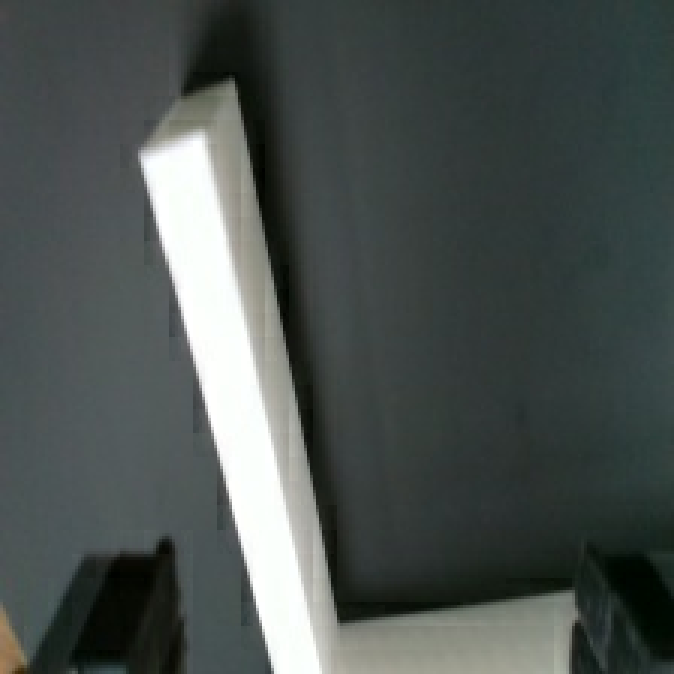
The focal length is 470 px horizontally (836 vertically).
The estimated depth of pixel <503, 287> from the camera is 0.173 m.
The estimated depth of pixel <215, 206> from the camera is 0.144 m.
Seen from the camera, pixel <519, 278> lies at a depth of 0.171 m.
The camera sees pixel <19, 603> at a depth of 0.250 m.
